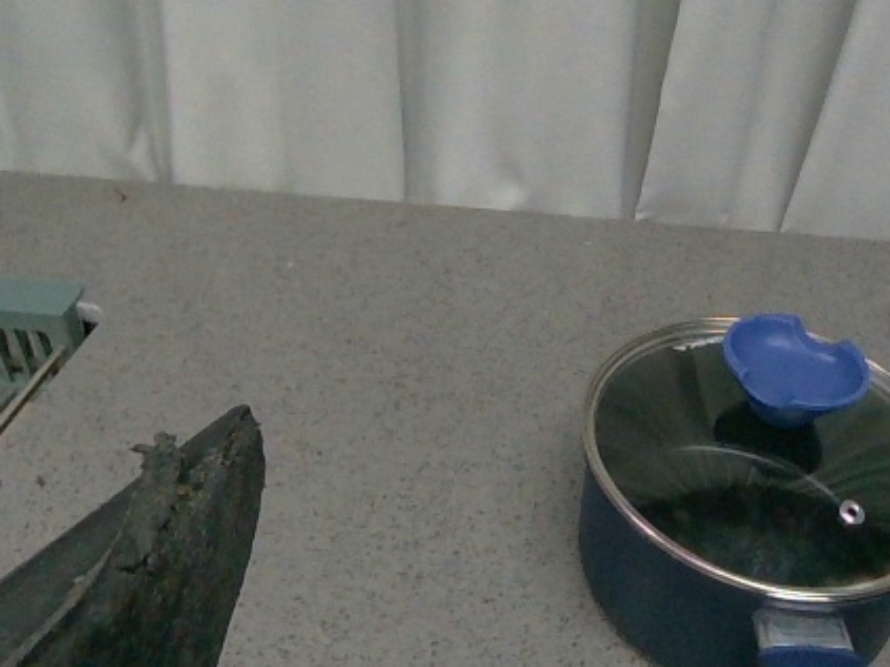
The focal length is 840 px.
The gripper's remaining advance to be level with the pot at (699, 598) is 15 cm.
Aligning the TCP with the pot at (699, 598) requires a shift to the right.
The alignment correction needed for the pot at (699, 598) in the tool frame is 6 cm right and 21 cm down.
